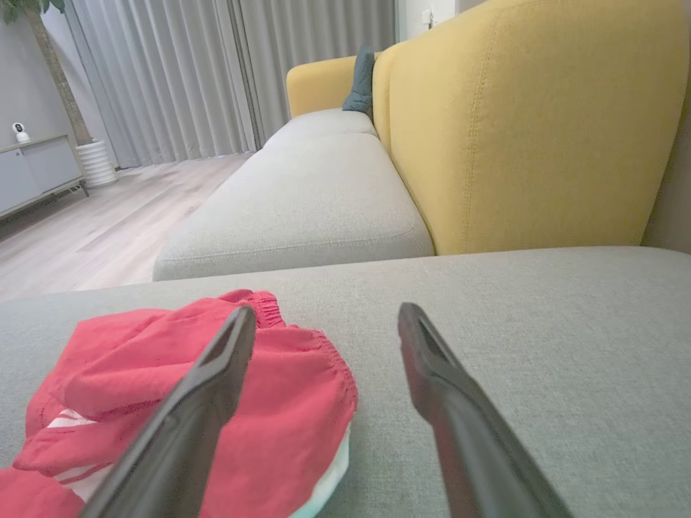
Which is the more distant of the spot at pixel (x=75, y=52) and the spot at pixel (x=323, y=270)? Reply in plain English. -> The spot at pixel (x=75, y=52), I'd say.
Between the spot at pixel (x=380, y=60) and the spot at pixel (x=532, y=411), what's closest to the camera? Reply in plain English. -> The spot at pixel (x=532, y=411) sits closer.
Camera distance of the spot at pixel (x=410, y=344) in cm? Round it. Reply in plain English. -> Close to 9 cm.
